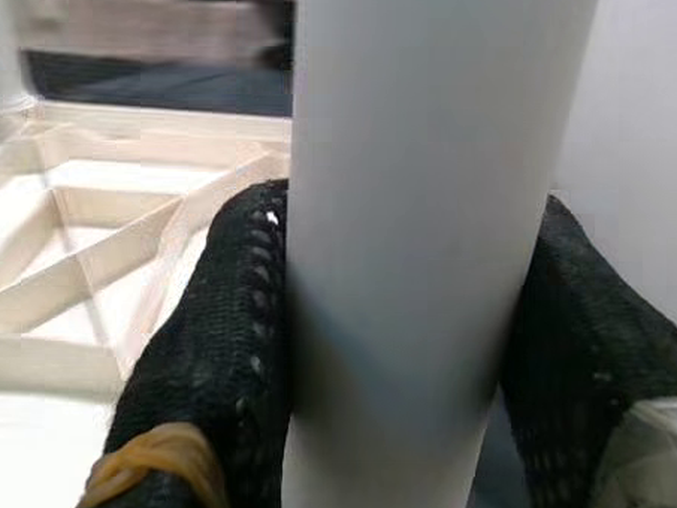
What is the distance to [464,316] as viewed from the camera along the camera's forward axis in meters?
0.07

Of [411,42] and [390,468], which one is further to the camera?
[390,468]

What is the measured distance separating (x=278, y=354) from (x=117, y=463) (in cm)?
2.0

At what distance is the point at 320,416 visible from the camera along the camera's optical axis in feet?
0.26

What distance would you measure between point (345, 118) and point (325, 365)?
0.100ft

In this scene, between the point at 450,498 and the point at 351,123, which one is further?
the point at 450,498

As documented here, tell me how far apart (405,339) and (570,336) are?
0.70 inches

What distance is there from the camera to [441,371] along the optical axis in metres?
0.07

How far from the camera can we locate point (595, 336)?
0.211 ft

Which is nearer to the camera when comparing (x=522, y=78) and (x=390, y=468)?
(x=522, y=78)

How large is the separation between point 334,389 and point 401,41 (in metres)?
0.04

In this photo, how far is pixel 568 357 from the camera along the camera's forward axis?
67 mm

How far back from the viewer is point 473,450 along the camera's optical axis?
0.281 feet

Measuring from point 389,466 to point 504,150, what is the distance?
4.5 cm

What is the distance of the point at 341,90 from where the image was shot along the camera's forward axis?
0.06m

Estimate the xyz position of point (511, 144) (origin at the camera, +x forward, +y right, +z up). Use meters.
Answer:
(0.060, 0.017, 0.011)

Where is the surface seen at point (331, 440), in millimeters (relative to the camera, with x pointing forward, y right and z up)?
(81, -1, -24)

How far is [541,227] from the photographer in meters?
0.08

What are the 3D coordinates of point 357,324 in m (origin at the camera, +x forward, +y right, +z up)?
(0.069, 0.002, -0.008)

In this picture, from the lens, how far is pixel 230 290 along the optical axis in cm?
6.7

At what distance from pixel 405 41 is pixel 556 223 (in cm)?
3.5
